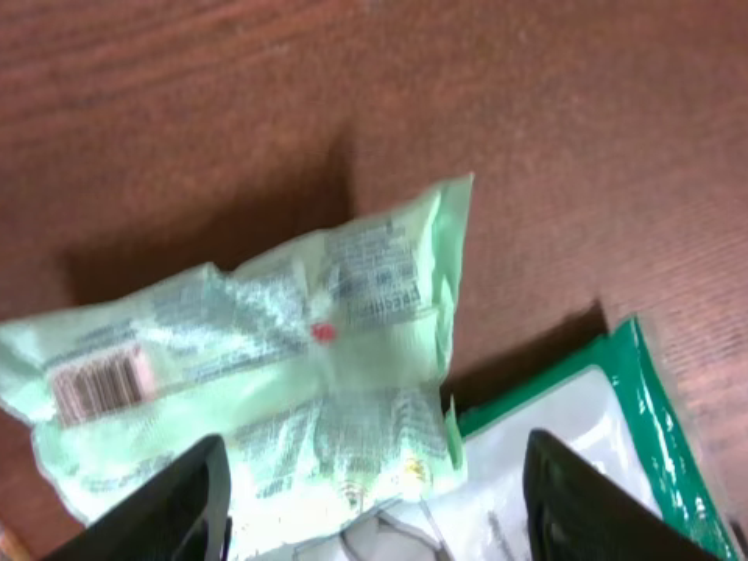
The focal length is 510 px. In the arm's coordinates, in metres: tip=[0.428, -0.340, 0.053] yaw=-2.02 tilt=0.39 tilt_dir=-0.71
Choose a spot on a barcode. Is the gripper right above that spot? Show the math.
Barcode: pixel (95, 387)
Spot straight below the gripper: (368, 425)
Offset right in the image ≈ -0.064 m
Offset up in the image ≈ 0.006 m
Image right, in the arm's axes = (cos(yaw), sin(yaw)) = (cos(-2.02), sin(-2.02)) = (-0.434, -0.901)
Image up, in the arm's axes = (-sin(yaw), cos(yaw)) = (0.901, -0.434)
Move = offset right * image right + offset up * image up = -0.064 * (-0.434, -0.901) + 0.006 * (0.901, -0.434) = (0.033, 0.055) m
Target = tip + move = (0.428, -0.340) + (0.033, 0.055) = (0.461, -0.285) m
Distance to move = sqrt(0.033^2 + 0.055^2) = 0.064 m
Lined up (within 0.02 m)? 0.064 >= 0.02, so no
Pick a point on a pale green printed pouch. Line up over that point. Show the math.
Pale green printed pouch: pixel (279, 349)
Spot straight below the gripper: (368, 425)
Offset right in the image ≈ -0.021 m
Offset up in the image ≈ 0.016 m
Image right, in the arm's axes = (cos(yaw), sin(yaw)) = (cos(-2.02), sin(-2.02)) = (-0.434, -0.901)
Image up, in the arm's axes = (-sin(yaw), cos(yaw)) = (0.901, -0.434)
Move = offset right * image right + offset up * image up = -0.021 * (-0.434, -0.901) + 0.016 * (0.901, -0.434) = (0.024, 0.012) m
Target = tip + move = (0.428, -0.340) + (0.024, 0.012) = (0.452, -0.328) m
Distance to move = sqrt(0.024^2 + 0.012^2) = 0.027 m
Lined up already (within 0.02 m)? 0.027 >= 0.02, so no
